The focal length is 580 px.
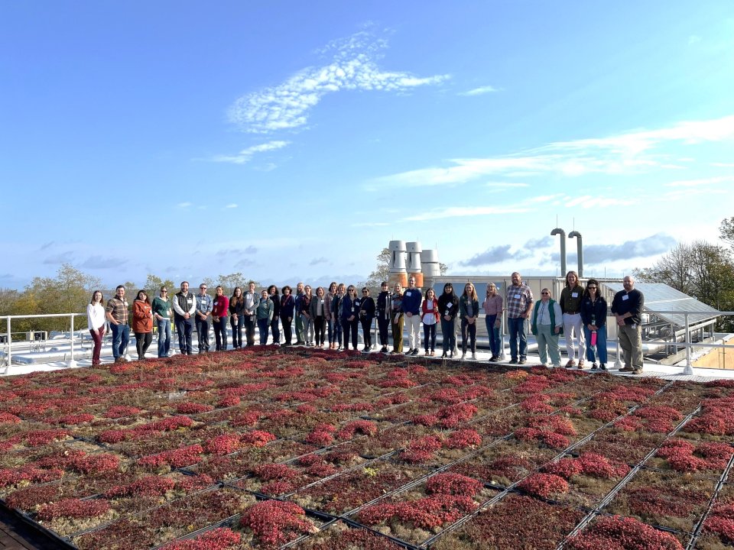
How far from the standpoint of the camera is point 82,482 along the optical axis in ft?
19.2

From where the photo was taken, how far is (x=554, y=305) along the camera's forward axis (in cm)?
1264

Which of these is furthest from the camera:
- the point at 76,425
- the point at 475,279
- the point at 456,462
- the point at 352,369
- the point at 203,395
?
the point at 475,279

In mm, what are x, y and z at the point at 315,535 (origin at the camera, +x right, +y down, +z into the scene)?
(-404, 2042, 4539)

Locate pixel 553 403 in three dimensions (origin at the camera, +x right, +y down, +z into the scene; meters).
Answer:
(2.98, 2.06, 9.27)

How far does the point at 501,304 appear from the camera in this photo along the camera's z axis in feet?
43.9

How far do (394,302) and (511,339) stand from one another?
318cm

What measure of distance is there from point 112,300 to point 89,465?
26.6 ft

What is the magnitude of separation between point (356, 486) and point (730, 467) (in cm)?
392

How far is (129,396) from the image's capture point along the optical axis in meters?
10.2

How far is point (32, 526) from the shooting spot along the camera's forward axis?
4848 millimetres

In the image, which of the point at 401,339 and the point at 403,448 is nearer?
the point at 403,448

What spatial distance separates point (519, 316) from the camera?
13.0 m

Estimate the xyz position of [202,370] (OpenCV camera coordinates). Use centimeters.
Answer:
(-371, 217, 1312)

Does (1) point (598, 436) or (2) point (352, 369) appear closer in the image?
(1) point (598, 436)

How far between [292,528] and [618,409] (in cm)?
592

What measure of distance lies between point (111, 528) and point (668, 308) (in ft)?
63.8

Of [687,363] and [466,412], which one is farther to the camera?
[687,363]

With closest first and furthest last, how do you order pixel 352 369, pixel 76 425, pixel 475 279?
1. pixel 76 425
2. pixel 352 369
3. pixel 475 279

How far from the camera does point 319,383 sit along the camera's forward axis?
11383 millimetres

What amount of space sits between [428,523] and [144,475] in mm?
3117

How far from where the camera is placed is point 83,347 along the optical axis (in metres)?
20.3

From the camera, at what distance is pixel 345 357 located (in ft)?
48.6
